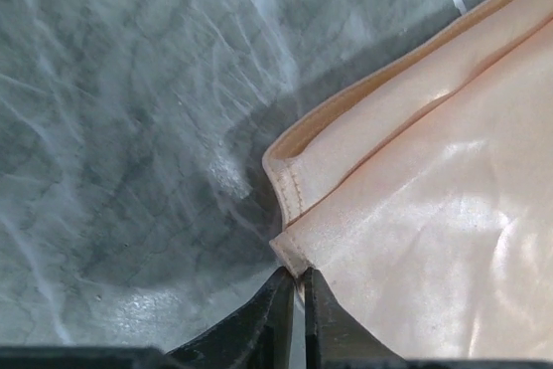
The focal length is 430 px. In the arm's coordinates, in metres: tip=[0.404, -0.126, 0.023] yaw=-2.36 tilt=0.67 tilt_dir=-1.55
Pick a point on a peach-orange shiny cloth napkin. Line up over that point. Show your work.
Peach-orange shiny cloth napkin: pixel (479, 177)
Going straight down, the gripper lands at: (283, 260)
Gap right in the image ≈ 0.098 m
Gap up in the image ≈ 0.018 m
Image right, in the arm's axes = (cos(yaw), sin(yaw)) = (cos(-2.36), sin(-2.36)) = (-0.710, -0.704)
Image up, in the arm's axes = (-sin(yaw), cos(yaw)) = (0.704, -0.710)
Move = gap right × image right + gap up × image up = 0.098 × (-0.710, -0.704) + 0.018 × (0.704, -0.710) = (-0.057, -0.082) m
Goal = tip + move = (0.404, -0.126) + (-0.057, -0.082) = (0.347, -0.208) m
Length of the move = √((-0.057)² + (-0.082)²) = 0.100 m
Lined up before moving (within 0.02 m)? 0.100 ≥ 0.02, so no
